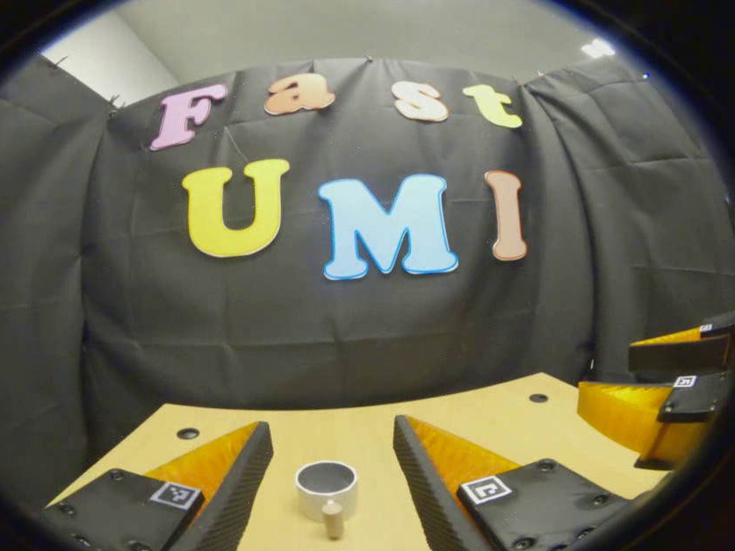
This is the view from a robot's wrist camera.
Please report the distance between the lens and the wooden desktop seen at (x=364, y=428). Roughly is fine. 57 cm
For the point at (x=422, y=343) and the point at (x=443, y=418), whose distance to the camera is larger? the point at (x=422, y=343)
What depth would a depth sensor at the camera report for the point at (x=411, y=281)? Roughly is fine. 82 cm
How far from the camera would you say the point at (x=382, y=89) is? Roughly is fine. 80 cm
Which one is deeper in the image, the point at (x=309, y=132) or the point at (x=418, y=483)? the point at (x=309, y=132)
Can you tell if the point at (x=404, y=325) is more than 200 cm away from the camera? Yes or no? no
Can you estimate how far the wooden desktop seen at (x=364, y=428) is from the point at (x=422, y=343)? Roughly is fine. 35 cm
